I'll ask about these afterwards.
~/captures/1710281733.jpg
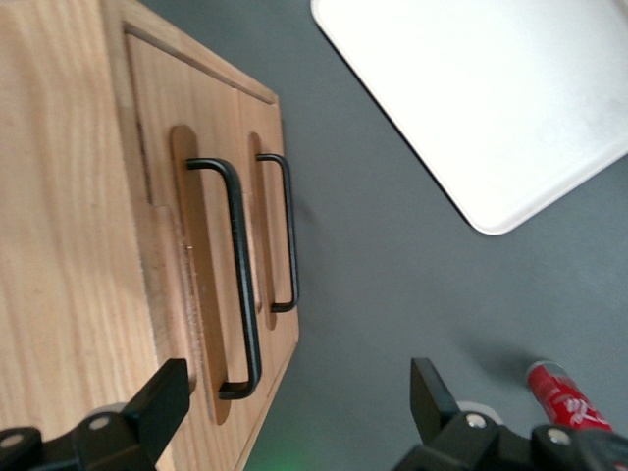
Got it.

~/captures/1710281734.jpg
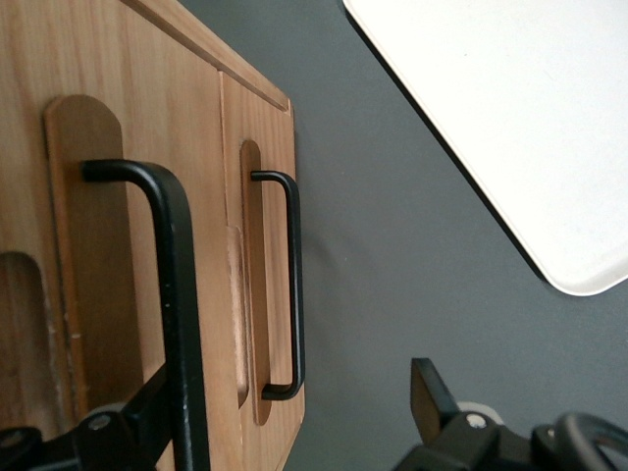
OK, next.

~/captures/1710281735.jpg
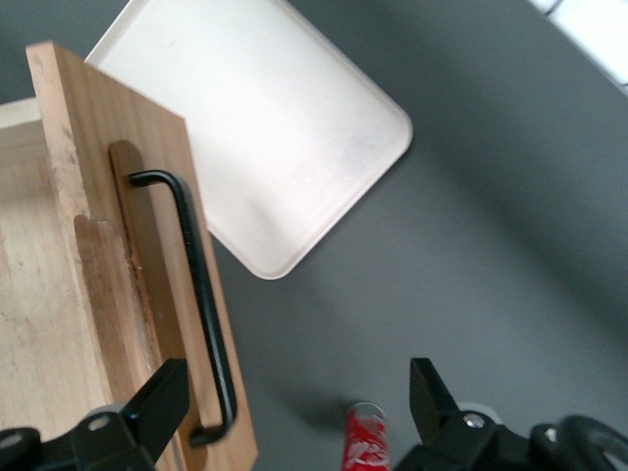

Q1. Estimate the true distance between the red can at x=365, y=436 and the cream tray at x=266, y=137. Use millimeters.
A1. 373

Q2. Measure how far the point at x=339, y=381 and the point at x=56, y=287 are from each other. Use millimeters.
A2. 339

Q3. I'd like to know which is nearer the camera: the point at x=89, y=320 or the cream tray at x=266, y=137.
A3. point at x=89, y=320

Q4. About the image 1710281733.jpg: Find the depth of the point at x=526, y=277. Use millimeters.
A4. 494

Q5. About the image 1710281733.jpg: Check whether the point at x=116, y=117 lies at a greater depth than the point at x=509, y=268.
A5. no

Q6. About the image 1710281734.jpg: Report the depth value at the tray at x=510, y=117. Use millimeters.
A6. 344

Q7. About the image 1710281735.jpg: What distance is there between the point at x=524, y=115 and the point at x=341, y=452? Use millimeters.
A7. 482

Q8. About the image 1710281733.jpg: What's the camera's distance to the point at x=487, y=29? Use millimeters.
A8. 440

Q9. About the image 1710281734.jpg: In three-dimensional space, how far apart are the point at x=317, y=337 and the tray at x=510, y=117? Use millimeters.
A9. 290

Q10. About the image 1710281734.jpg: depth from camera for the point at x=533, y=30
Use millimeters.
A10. 332

